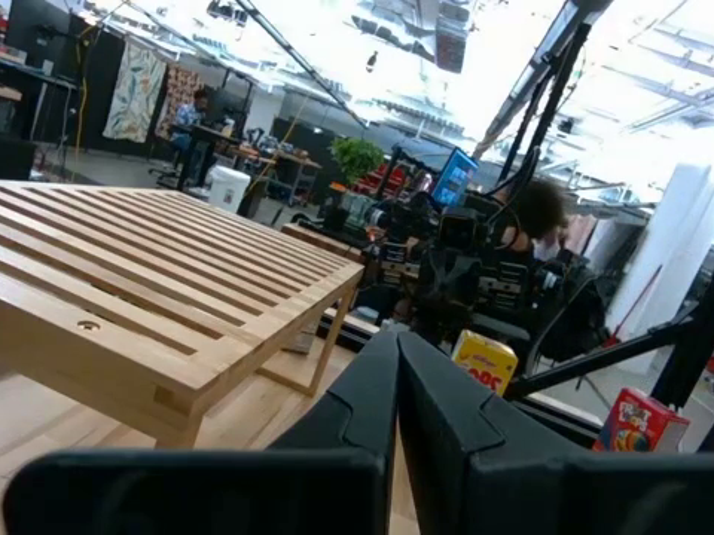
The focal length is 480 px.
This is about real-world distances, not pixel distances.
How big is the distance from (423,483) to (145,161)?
625.3cm

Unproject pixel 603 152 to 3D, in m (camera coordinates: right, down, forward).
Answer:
(2.646, -1.239, 5.154)

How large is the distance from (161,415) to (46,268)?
4.35 inches

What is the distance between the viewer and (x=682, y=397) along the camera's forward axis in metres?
0.71

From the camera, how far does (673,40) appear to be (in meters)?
4.10

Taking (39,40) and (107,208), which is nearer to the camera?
(107,208)

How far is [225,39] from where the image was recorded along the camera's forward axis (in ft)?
17.82

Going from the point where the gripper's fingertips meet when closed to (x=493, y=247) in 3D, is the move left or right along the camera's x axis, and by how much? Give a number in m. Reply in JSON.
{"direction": "right", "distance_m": 0.170}

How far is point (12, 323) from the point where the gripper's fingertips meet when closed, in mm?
166

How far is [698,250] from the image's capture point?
441.6cm

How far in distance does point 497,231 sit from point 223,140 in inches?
205.09

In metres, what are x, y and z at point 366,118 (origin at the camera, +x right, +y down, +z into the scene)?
(0.109, -1.679, 5.423)

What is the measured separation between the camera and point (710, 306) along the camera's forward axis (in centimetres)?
68.7

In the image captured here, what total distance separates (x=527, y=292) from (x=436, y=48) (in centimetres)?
495.0

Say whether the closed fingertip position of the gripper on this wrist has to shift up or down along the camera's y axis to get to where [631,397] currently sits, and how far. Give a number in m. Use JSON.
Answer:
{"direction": "down", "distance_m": 0.156}

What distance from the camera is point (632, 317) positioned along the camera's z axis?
4.72 meters

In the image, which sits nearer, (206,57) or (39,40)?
(39,40)

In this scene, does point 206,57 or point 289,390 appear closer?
point 289,390

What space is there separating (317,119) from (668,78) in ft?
11.57

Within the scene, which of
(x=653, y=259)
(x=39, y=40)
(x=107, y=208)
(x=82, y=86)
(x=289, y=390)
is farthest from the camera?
(x=653, y=259)

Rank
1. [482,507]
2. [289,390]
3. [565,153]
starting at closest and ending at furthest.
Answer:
1. [482,507]
2. [289,390]
3. [565,153]

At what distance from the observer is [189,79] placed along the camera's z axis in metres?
5.34

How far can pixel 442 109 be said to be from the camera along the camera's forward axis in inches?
207.52

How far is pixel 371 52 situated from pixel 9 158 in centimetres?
372.2

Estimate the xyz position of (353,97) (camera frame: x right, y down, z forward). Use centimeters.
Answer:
(-4.1, -190.9, 541.1)

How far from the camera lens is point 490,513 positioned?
53 millimetres

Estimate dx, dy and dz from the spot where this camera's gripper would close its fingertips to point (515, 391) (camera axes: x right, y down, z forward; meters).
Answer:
(0.236, 0.173, 0.636)
